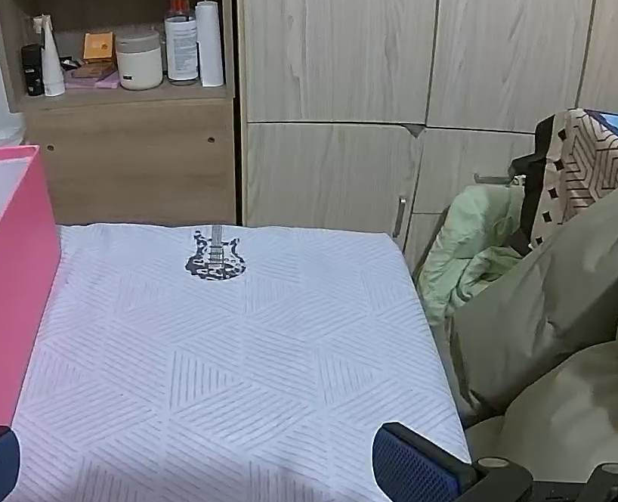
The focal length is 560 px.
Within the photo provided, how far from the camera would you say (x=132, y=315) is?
1.353ft

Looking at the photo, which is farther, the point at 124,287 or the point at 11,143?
the point at 11,143

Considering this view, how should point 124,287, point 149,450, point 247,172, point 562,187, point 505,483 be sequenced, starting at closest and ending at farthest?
point 505,483 → point 149,450 → point 124,287 → point 562,187 → point 247,172

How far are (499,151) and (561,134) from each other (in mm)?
406

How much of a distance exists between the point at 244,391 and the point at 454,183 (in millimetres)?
969

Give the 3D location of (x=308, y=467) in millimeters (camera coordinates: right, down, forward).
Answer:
(3, 128, 322)

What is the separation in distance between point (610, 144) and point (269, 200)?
0.725 meters

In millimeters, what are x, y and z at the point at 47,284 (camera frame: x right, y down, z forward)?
(-203, 25, 410)

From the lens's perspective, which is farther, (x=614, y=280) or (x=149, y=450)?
(x=614, y=280)

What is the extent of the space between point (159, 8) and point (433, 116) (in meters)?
0.660

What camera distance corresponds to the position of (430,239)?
131.1 cm

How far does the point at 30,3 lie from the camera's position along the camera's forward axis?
1.076 meters

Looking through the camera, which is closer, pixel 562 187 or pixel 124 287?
pixel 124 287

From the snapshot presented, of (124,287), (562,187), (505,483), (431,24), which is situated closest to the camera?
(505,483)

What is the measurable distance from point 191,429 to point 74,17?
1171 mm

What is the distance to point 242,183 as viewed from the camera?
1192 millimetres

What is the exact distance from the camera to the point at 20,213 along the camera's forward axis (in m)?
0.355

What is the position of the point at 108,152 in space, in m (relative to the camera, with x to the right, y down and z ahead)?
(-0.410, -0.211, 1.117)

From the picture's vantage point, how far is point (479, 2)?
1015 millimetres

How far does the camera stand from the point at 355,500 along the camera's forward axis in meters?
0.307

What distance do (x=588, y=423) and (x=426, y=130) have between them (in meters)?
0.857

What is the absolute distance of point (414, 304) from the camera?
460 mm

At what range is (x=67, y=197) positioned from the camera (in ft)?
3.812
